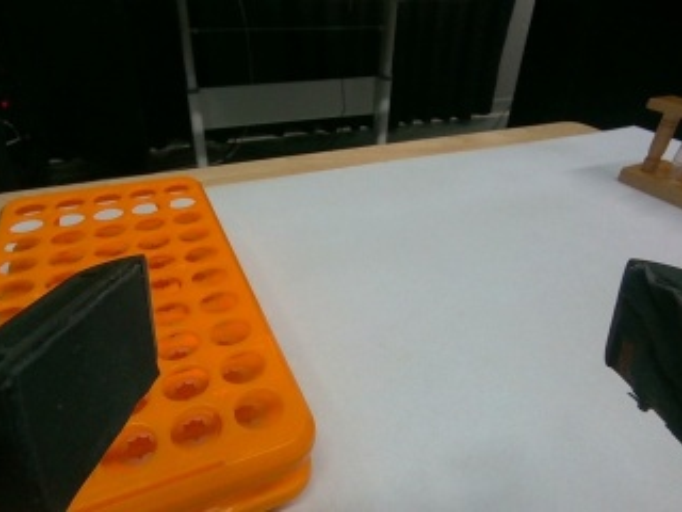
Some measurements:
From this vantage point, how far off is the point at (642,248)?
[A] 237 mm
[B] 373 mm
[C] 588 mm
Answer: B
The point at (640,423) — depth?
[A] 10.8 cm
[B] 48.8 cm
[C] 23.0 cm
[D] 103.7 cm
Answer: C
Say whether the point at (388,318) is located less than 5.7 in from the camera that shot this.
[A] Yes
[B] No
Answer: B
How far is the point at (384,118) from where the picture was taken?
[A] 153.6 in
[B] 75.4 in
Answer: B
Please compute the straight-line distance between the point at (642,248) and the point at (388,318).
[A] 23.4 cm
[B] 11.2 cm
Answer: A
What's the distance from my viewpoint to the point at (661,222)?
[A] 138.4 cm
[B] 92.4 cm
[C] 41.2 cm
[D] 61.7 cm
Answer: C
